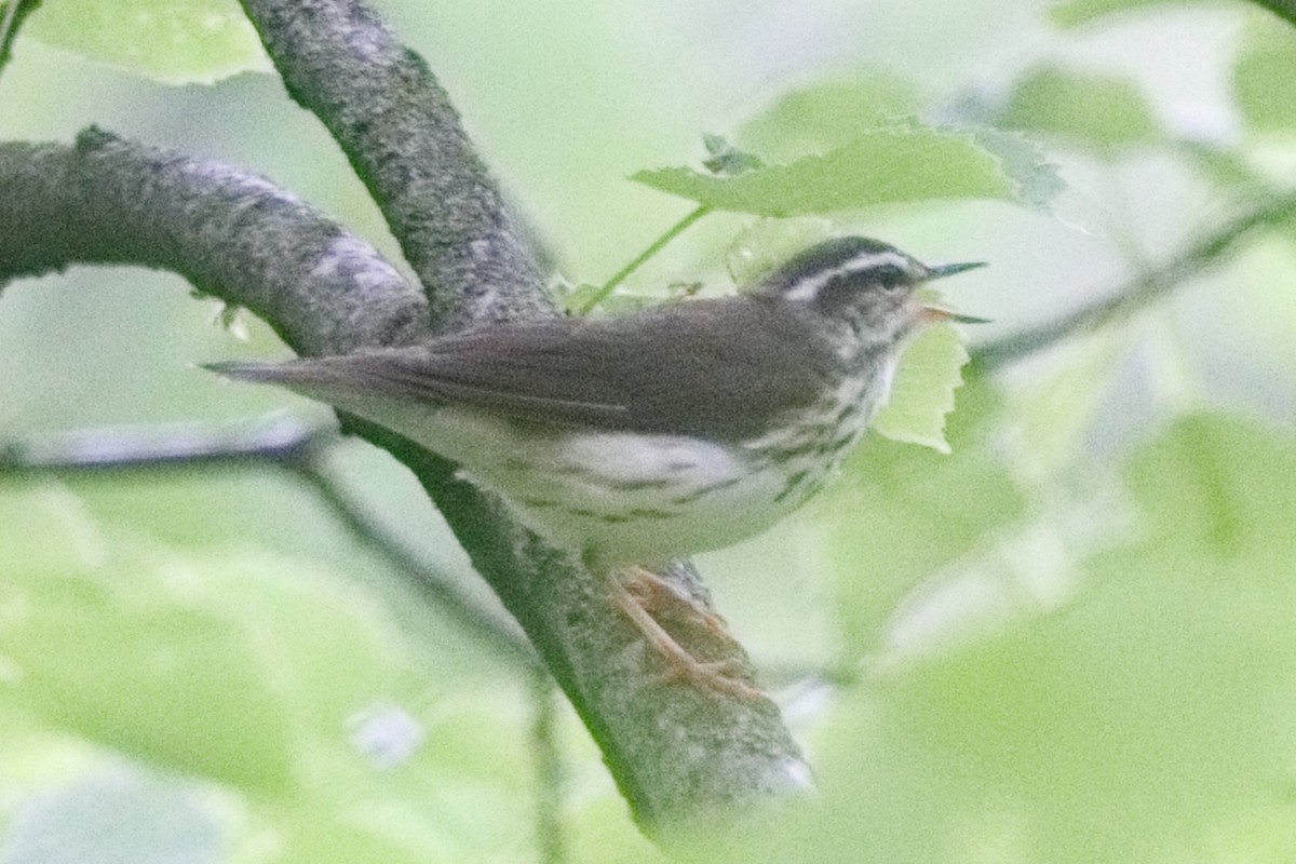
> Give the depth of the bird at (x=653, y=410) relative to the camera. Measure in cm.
50.8
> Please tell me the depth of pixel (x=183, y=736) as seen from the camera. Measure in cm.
30.8
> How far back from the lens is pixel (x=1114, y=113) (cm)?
49.3
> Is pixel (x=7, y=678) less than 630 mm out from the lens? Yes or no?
yes
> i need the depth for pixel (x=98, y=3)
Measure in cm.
46.5
